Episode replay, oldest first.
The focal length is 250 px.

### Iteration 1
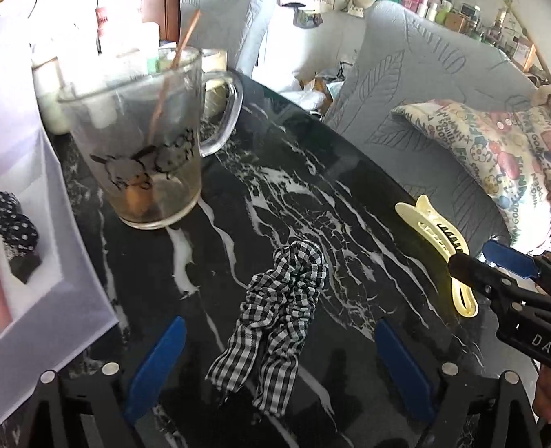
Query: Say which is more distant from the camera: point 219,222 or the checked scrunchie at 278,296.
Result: point 219,222
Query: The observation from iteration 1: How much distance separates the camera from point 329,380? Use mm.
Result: Its depth is about 116 mm.
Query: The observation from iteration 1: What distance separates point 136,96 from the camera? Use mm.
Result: 86 mm, roughly.

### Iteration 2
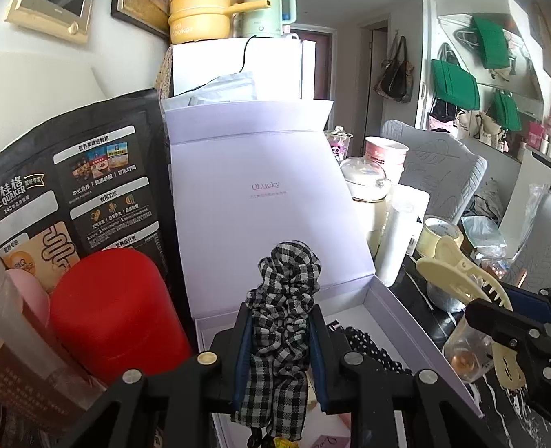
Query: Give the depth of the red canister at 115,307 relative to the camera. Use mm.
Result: Roughly 130 mm from the viewpoint.
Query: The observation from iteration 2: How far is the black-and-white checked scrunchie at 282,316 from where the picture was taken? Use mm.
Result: Somewhere near 104 mm.
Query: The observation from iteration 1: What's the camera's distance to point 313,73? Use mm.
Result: Roughly 1922 mm.
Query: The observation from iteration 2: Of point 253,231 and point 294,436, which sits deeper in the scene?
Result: Point 253,231, by depth.
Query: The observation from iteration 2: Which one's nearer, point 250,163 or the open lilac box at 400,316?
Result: The open lilac box at 400,316, I think.
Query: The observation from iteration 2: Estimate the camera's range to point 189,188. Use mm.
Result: About 283 mm from the camera.
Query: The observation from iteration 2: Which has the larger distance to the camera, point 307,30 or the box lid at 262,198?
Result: That's point 307,30.
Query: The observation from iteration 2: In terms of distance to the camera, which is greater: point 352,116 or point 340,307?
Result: point 352,116
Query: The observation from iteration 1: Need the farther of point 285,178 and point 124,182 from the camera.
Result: Point 285,178, by depth.
